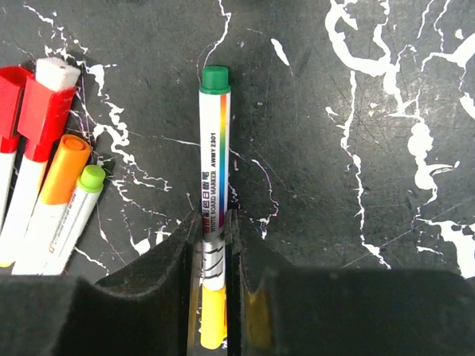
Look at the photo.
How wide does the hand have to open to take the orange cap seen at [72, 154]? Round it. 1 cm.
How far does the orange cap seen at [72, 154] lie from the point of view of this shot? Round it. 13 cm.
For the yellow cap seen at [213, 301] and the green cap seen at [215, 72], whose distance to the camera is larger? The yellow cap.
